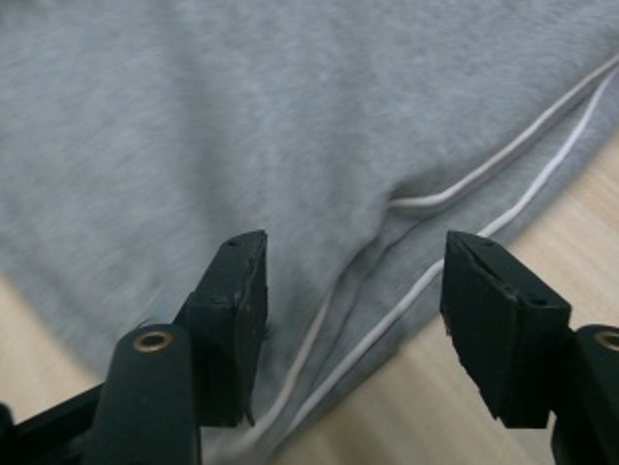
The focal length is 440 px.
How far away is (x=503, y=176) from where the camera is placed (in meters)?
0.14

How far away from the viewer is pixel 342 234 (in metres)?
0.13

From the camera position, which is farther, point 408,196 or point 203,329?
point 408,196

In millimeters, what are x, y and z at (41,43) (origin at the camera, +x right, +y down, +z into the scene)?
(-110, -78, 180)

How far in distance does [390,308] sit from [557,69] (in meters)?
0.11

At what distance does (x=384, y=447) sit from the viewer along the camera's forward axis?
0.11 metres

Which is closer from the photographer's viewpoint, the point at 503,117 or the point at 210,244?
the point at 210,244

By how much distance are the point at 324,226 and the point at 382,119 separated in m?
0.04

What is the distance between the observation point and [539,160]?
5.68 inches

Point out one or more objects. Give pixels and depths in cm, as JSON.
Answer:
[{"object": "white piping", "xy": [513, 145], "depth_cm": 14.5}]

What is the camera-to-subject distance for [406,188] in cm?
13.5

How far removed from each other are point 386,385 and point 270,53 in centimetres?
12.5

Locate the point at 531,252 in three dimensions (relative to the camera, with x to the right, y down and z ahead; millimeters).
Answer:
(70, 6, 136)

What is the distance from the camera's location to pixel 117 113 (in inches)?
6.36

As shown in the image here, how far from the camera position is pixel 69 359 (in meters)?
0.13

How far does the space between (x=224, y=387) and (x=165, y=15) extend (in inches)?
6.36

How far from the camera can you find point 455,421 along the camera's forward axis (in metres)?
0.12
